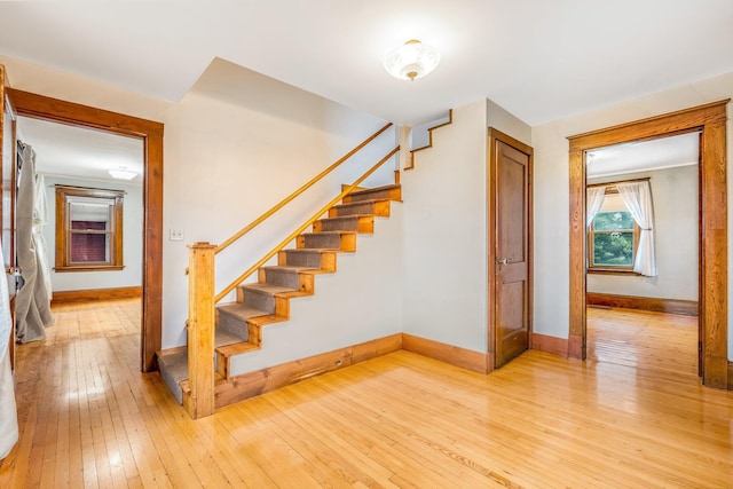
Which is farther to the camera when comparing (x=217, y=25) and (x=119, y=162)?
(x=119, y=162)

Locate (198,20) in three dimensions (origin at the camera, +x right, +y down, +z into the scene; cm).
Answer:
(-97, -130, 194)

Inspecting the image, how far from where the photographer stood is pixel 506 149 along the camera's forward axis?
3.21 metres

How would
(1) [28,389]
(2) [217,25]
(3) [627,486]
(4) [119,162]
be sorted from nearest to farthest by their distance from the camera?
1. (3) [627,486]
2. (2) [217,25]
3. (1) [28,389]
4. (4) [119,162]

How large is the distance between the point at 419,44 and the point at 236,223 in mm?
2371

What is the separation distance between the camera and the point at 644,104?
297cm

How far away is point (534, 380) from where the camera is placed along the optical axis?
2.80 m

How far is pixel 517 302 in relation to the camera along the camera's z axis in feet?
11.1

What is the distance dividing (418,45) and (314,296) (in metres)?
1.99

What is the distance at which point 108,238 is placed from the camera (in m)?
6.99

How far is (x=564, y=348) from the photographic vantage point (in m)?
3.39

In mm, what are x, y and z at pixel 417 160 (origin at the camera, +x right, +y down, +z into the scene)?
(536, -880, 3543)

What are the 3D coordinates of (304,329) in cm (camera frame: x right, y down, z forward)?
(-52, 70, 279)

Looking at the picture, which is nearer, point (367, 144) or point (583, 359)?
point (583, 359)

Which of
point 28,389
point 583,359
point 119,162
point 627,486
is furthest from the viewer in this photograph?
point 119,162

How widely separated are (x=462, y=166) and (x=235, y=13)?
213 cm

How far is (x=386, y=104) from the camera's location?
10.3 ft

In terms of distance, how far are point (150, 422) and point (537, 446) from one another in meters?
2.32

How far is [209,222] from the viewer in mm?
3240

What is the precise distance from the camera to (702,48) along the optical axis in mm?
2252

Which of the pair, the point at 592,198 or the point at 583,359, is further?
the point at 592,198

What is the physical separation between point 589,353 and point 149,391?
4.09 m

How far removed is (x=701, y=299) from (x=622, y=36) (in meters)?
2.18
